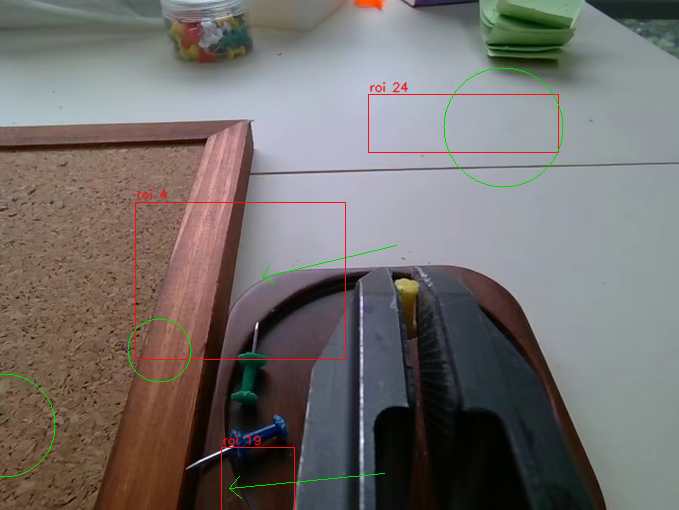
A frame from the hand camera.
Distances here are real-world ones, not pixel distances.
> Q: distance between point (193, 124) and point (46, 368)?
approx. 13.9 cm
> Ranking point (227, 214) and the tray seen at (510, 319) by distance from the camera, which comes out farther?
point (227, 214)
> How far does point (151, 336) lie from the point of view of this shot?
approx. 12.2 cm
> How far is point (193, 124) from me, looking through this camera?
approx. 21.4 cm
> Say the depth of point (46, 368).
approx. 11.7 cm
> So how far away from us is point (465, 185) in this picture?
approx. 19.7 cm
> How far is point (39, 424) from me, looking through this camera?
approx. 10.6 cm
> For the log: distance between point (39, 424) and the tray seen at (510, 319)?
approx. 13.5 cm
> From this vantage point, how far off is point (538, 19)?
approx. 28.2 cm
